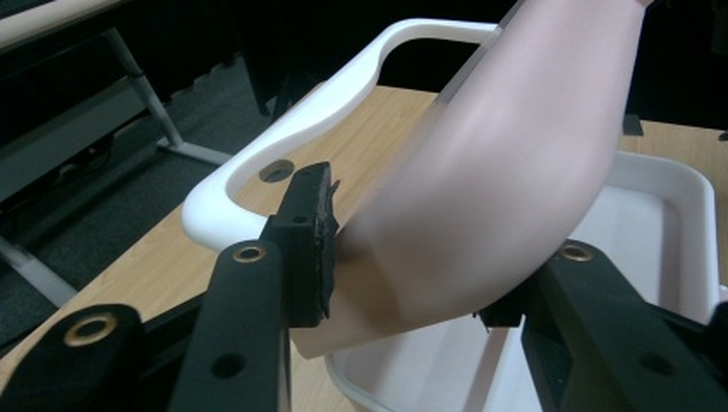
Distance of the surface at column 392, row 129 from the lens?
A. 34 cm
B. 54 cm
B.
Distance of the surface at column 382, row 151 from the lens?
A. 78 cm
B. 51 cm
B.
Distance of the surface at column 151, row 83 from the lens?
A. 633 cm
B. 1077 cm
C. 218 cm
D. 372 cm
C.
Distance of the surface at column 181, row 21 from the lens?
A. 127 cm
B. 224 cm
B.
